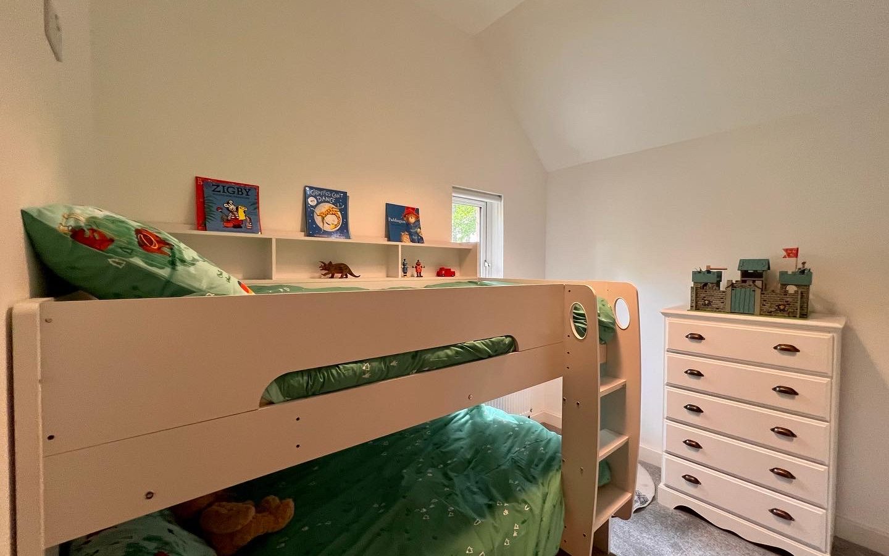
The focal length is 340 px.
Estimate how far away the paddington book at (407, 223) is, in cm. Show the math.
Opposite edges: (405, 206), (405, 242)
Real span ≈ 24.7 cm
Span in the image = 242 - 206 = 36 px
Depth = focal length × real span / span in the image = 340 × 24.7 / 36 = 233.3 cm
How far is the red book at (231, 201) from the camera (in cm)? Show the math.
Opposite edges: (195, 204), (259, 204)
Real span ≈ 31.4 cm
Span in the image = 259 - 195 = 64 px
Depth = focal length × real span / span in the image = 340 × 31.4 / 64 = 166.8 cm
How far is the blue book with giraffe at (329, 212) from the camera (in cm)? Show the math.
Opposite edges: (326, 188), (326, 238)
Real span ≈ 28.4 cm
Span in the image = 238 - 188 = 50 px
Depth = focal length × real span / span in the image = 340 × 28.4 / 50 = 193.1 cm
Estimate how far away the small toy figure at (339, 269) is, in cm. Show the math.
Opposite edges: (321, 274), (359, 274)
Real span ≈ 21.9 cm
Span in the image = 359 - 321 = 38 px
Depth = focal length × real span / span in the image = 340 × 21.9 / 38 = 195.9 cm
